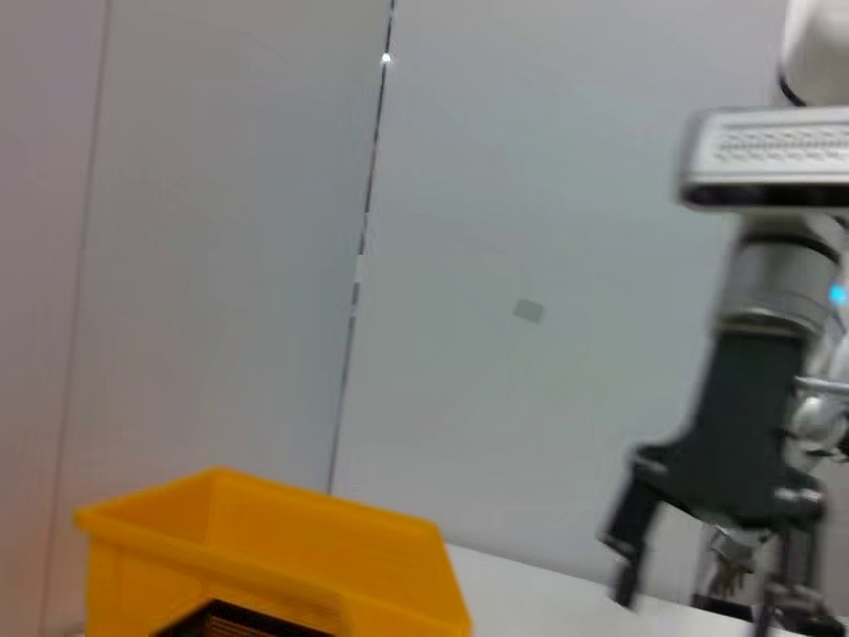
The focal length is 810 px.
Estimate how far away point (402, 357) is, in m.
0.886
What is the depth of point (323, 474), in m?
0.906
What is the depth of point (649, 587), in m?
0.813
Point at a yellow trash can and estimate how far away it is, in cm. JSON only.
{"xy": [313, 563], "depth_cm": 56.8}
